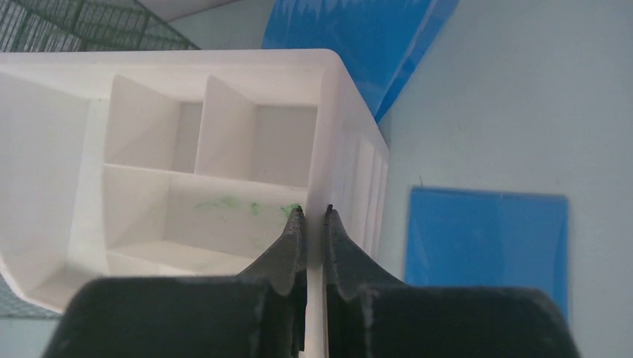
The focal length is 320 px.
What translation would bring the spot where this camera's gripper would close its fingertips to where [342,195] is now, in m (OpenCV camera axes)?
(0.013, -0.009, 0.009)

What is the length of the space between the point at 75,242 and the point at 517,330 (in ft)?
1.06

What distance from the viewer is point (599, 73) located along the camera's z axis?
0.35m

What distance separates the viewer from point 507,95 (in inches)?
14.64

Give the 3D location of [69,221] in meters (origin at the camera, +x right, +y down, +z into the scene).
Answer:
(-0.207, 0.035, 0.263)

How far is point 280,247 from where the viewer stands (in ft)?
0.32

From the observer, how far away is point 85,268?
10.18 inches

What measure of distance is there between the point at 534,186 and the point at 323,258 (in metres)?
0.35

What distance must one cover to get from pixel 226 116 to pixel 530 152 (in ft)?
1.10

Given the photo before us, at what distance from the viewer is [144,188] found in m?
0.23

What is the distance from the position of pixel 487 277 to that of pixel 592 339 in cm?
11.1

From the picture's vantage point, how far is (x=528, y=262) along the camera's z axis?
0.34m

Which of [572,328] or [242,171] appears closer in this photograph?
[242,171]

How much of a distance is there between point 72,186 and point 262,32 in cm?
33.2

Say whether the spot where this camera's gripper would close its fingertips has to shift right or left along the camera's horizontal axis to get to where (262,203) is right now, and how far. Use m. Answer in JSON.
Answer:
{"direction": "left", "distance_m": 0.037}

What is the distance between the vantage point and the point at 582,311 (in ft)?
1.07

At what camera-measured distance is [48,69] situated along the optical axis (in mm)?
204

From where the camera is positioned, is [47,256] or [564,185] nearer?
[47,256]

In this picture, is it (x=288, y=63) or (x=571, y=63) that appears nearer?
(x=288, y=63)

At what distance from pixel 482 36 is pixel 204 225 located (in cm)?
38.2

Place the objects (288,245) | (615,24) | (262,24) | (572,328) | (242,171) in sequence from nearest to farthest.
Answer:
(288,245) → (242,171) → (572,328) → (615,24) → (262,24)

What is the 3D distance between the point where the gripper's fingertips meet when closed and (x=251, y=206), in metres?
0.09

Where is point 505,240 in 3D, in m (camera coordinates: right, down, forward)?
(0.202, 0.066, 0.346)

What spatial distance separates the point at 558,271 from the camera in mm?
327

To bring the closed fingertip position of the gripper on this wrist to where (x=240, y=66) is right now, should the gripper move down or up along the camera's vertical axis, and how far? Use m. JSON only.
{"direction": "up", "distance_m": 0.072}

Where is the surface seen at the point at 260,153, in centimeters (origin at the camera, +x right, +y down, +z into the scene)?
(-4.0, -1.8, 22.2)

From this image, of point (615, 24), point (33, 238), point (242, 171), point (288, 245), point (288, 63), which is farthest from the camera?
point (615, 24)
